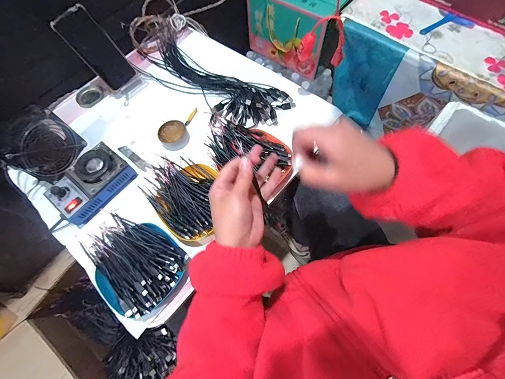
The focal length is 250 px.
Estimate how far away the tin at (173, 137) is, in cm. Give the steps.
Edge pixels: (157, 135), (189, 135)
Real size across the view ~ 7.2 cm
Size in the image = 189 - 157 = 32 px
Distance = focal length * real size / size in the image = 250 * 7.2 / 32 = 56.2 cm
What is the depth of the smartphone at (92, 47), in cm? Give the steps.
Edge pixels: (62, 12), (125, 84)
Real size across the view ~ 22.4 cm
Size in the image = sqrt((125 - 62)**2 + (84 - 12)**2) = 96 px
Distance = focal length * real size / size in the image = 250 * 22.4 / 96 = 58.3 cm
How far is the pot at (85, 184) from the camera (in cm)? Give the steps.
Edge pixels: (59, 213), (121, 157)
Real size across the view ~ 16.8 cm
Size in the image = sqrt((121 - 59)**2 + (213 - 157)**2) = 84 px
Distance = focal length * real size / size in the image = 250 * 16.8 / 84 = 50.0 cm
